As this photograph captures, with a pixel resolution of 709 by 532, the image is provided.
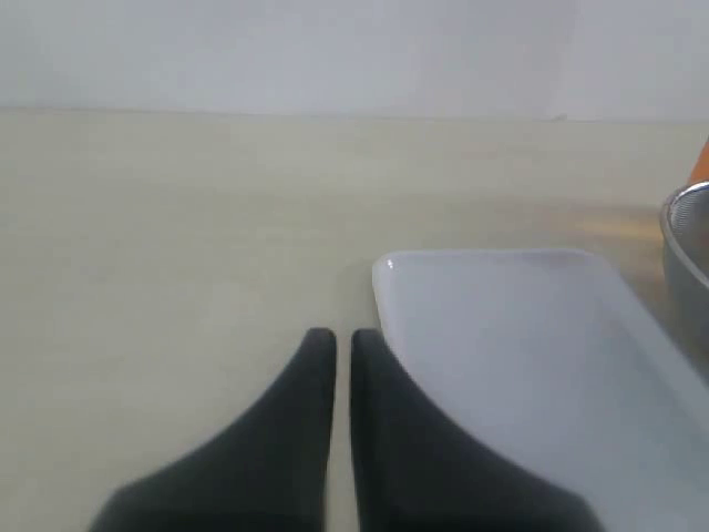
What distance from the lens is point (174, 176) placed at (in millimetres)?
572

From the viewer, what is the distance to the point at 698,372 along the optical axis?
14.39 inches

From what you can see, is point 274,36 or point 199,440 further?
point 274,36

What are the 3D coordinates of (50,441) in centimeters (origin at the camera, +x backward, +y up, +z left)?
(-30.6, -11.1, 16.8)

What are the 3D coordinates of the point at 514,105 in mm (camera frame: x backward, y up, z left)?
(-738, 183, -219)

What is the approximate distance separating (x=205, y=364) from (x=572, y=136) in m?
0.556

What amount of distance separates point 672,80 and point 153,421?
747mm

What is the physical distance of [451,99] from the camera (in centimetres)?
72.8

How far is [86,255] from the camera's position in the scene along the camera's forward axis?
1.482 ft

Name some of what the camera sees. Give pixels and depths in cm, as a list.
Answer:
- tray (532,355): 37.5 cm

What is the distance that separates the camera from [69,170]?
0.574m

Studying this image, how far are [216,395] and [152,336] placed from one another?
0.241ft

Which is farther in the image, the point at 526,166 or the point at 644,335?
the point at 526,166

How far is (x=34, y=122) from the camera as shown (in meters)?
0.673

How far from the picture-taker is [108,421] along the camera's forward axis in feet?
1.046

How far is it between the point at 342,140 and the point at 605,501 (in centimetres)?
48.2

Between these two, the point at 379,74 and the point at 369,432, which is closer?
the point at 369,432

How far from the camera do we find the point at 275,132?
679 millimetres
